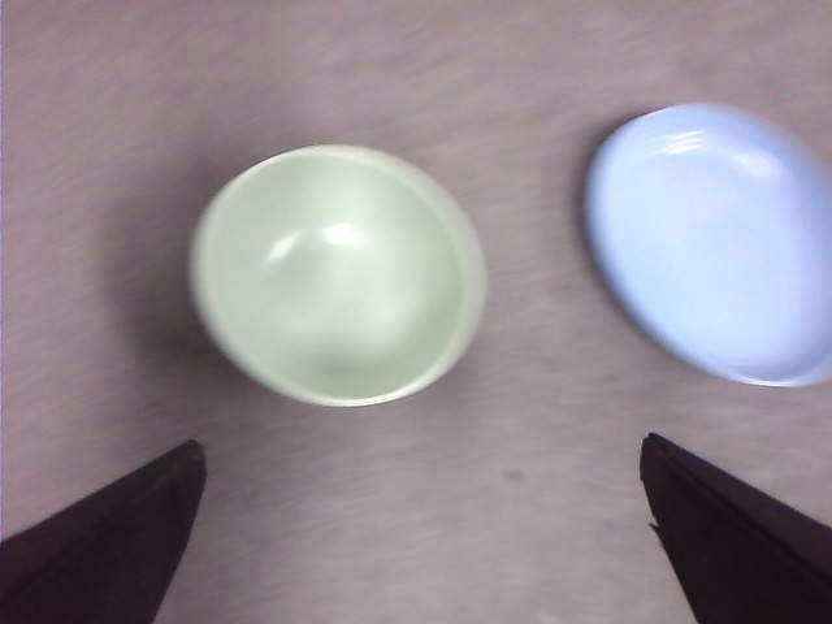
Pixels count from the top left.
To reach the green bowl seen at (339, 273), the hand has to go left.
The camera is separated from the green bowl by 351 millimeters.
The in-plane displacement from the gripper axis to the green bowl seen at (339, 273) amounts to 52 millimeters to the left and 30 millimeters down.
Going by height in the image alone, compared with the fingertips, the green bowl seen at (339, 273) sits higher.
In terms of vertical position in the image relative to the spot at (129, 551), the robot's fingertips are further up.
